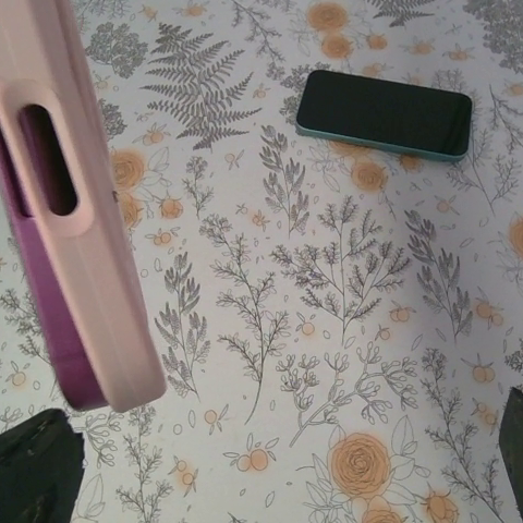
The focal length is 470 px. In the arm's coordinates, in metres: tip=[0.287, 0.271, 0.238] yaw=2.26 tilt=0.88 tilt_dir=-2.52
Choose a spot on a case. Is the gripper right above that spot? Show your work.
Case: at (73, 197)
Where the gripper would land: (279, 465)
Offset right in the picture: about -0.043 m
Offset up in the picture: about 0.037 m
Picture right, in the arm's axes = (cos(yaw), sin(yaw)) = (cos(2.26), sin(2.26)) = (-0.636, 0.772)
Picture up, in the arm's axes = (-sin(yaw), cos(yaw)) = (-0.772, -0.636)
Move = offset right * picture right + offset up * picture up = -0.043 * (-0.636, 0.772) + 0.037 * (-0.772, -0.636) = (-0.001, -0.057) m
Target = tip + move = (0.287, 0.271) + (-0.001, -0.057) = (0.286, 0.214) m
Distance to move = sqrt((-0.001)^2 + (-0.057)^2) = 0.057 m
Lined up (within 0.02 m)? 0.057 >= 0.02, so no
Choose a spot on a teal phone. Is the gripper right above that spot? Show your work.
Teal phone: at (384, 114)
Where the gripper would land: (279, 465)
Offset right in the picture: about 0.086 m
Offset up in the picture: about 0.275 m
Picture right, in the arm's axes = (cos(yaw), sin(yaw)) = (cos(2.26), sin(2.26)) = (-0.636, 0.772)
Picture up, in the arm's axes = (-sin(yaw), cos(yaw)) = (-0.772, -0.636)
Move = offset right * picture right + offset up * picture up = 0.086 * (-0.636, 0.772) + 0.275 * (-0.772, -0.636) = (-0.267, -0.109) m
Target = tip + move = (0.287, 0.271) + (-0.267, -0.109) = (0.020, 0.162) m
Distance to move = sqrt((-0.267)^2 + (-0.109)^2) = 0.288 m
Lined up (within 0.02 m)? 0.288 >= 0.02, so no
